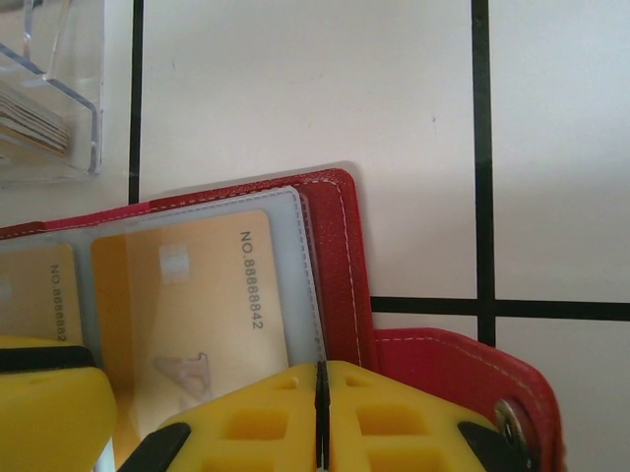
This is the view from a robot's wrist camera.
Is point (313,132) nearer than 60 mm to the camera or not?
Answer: no
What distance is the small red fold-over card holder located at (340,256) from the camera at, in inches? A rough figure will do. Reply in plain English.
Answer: The small red fold-over card holder located at (340,256) has a depth from the camera of 4 in.
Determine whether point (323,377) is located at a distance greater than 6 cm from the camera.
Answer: yes
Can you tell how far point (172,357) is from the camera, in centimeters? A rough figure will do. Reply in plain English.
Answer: The estimated depth of point (172,357) from the camera is 10 cm.
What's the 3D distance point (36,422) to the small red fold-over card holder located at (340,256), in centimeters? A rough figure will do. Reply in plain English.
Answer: Straight-line distance, point (36,422) to the small red fold-over card holder located at (340,256): 7 cm.
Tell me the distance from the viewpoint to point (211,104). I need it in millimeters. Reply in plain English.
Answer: Point (211,104) sits 113 mm from the camera.
